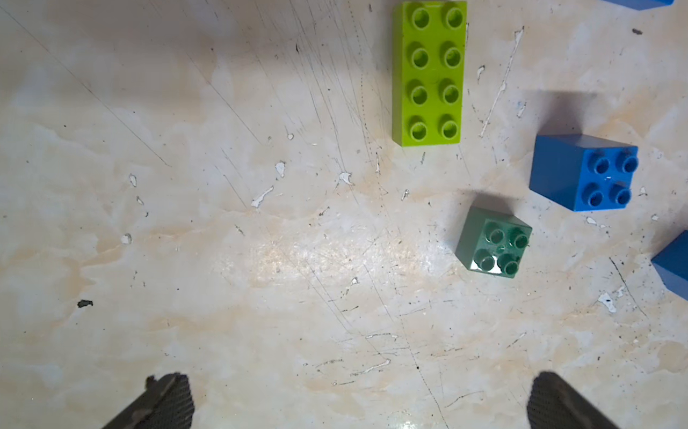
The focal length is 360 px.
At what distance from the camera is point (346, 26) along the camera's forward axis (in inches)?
6.92

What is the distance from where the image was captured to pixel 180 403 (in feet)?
0.319

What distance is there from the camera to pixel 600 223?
0.772 feet

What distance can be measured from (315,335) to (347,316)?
0.077ft

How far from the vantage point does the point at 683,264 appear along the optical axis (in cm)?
23.4

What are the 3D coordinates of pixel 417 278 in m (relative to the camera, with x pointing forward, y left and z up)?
(0.229, -0.047, -0.037)

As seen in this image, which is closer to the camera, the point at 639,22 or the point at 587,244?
the point at 639,22

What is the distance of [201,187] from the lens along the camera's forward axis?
19.3cm

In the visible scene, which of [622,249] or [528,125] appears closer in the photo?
[528,125]

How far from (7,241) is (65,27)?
0.106m

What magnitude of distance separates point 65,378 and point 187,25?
20.0 centimetres

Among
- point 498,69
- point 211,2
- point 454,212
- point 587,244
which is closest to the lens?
point 211,2

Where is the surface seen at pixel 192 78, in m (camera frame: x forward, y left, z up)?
(0.175, 0.074, 0.063)

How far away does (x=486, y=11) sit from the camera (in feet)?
0.598

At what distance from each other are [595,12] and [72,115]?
27.6cm

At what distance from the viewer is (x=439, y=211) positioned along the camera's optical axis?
0.709ft

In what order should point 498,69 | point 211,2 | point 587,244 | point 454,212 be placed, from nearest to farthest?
1. point 211,2
2. point 498,69
3. point 454,212
4. point 587,244

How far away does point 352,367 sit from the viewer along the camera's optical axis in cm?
24.5

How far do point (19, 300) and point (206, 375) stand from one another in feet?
0.348

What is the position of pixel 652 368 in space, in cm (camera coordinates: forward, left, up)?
(28.6, -24.6, -11.5)

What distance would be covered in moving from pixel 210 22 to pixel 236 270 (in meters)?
0.123

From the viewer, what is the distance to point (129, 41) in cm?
16.6
